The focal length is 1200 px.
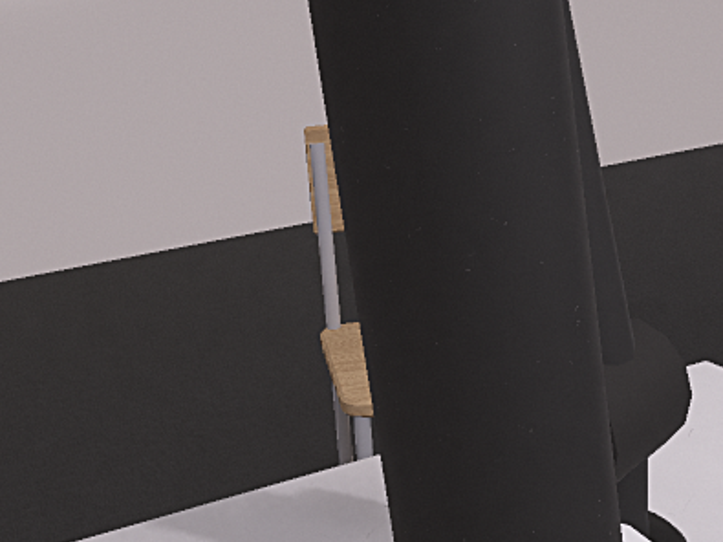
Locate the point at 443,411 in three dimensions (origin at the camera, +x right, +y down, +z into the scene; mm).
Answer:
(23, 39, 332)

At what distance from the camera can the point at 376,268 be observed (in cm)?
33.3

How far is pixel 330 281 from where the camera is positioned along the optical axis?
2280 mm

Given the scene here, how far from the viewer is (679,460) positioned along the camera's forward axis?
2.830 feet

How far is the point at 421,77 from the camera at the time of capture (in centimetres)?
31.1

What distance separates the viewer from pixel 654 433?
64.7 cm

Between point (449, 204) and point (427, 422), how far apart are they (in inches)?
2.48

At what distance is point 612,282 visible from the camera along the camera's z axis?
2.094 feet

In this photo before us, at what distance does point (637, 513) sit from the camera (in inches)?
26.14

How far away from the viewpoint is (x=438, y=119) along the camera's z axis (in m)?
0.312

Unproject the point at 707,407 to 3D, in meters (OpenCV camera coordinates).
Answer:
(0.275, 0.108, 0.950)

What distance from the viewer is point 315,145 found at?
220.9cm

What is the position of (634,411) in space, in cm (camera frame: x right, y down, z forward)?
(14.3, 7.4, 62.8)
